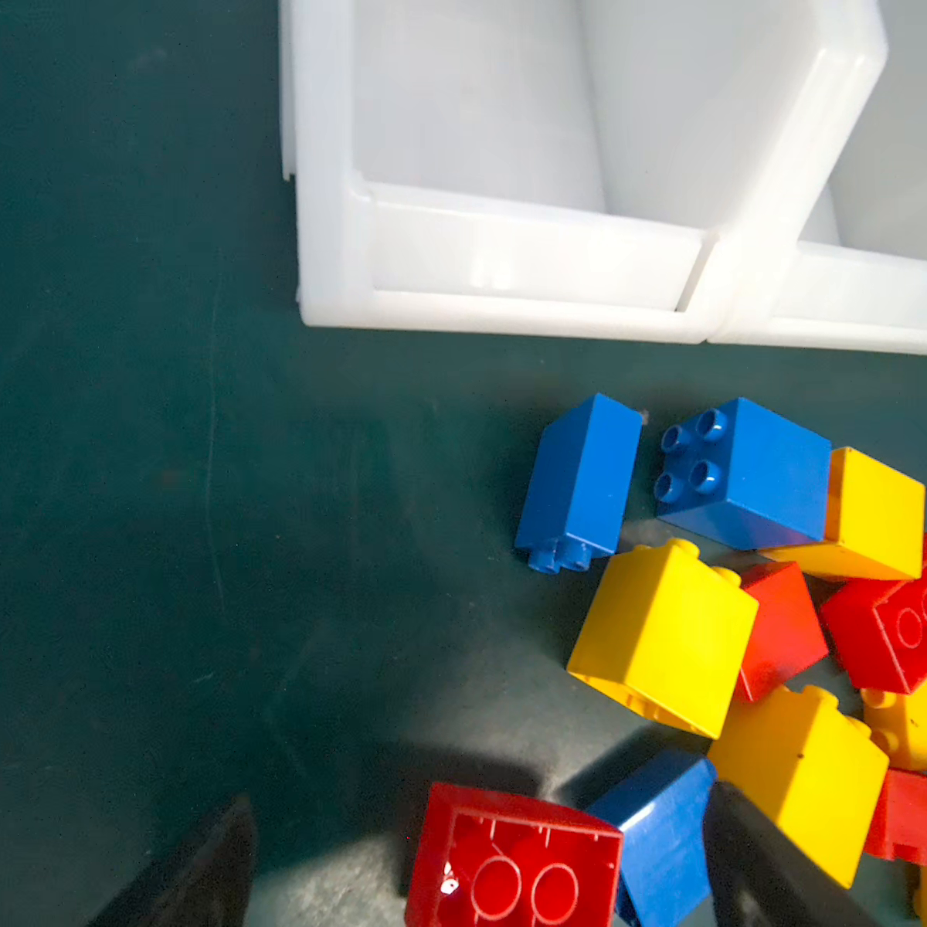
[request] Reading the image from left to right, which do you come to first, the red lego at <517, 860> or the blue brick at <744, 480>? Format: JSON
[reply] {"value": "the red lego"}
[request] To swap the narrow blue lego at <589, 442> and the blue brick at <744, 480>, which way should someone at the camera slide the narrow blue lego at <589, 442>, right or left? Format: JSON
[reply] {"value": "right"}
